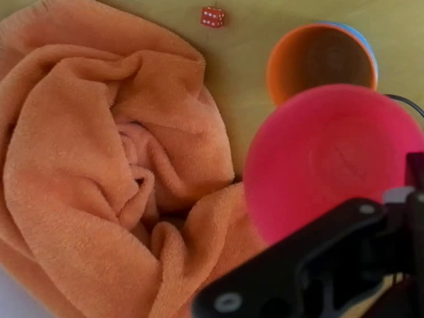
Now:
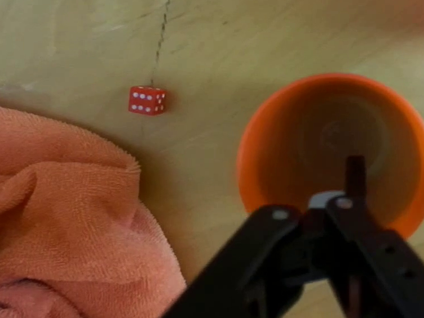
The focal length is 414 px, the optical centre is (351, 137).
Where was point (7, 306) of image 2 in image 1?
[126, 135]
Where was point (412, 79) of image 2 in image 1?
[391, 24]
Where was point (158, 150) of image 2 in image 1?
[216, 51]
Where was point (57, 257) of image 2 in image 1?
[156, 110]
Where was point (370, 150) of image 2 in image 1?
[355, 70]
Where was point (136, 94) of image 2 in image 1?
[206, 12]
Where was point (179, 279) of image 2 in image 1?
[225, 137]
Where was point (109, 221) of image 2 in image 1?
[186, 93]
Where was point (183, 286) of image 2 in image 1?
[227, 141]
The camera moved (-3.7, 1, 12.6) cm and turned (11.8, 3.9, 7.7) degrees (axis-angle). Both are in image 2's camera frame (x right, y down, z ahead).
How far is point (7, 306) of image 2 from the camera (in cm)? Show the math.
Same point in image 1: (126, 135)
Lens distortion: small
Corrected for the turn = (126, 135) rotated by (-11.8, -3.9, -7.7) degrees = (89, 258)
Shift in x = 89 - 7 = 82 px
Pixels from centre = 89 - 351 = -262 px
Depth = (focal length · move right - pixels from centre · move ahead) / shift = (414 · (-3.7) - (-262) · 12.6) / 82 = (-1531.8 - (-3301.2)) / 82 = 1769.4 / 82 = 21.6 cm
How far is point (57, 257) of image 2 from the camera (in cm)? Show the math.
Same point in image 1: (156, 110)
Lens distortion: small
Corrected for the turn = (156, 110) rotated by (-11.8, -3.9, -7.7) degrees = (121, 226)
Shift in x = 121 - 57 = 64 px
Pixels from centre = 121 - 351 = -230 px
Depth = (focal length · move right - pixels from centre · move ahead) / shift = (414 · (-3.7) - (-230) · 12.6) / 64 = (-1531.8 - (-2898)) / 64 = 1366.2 / 64 = 21.3 cm
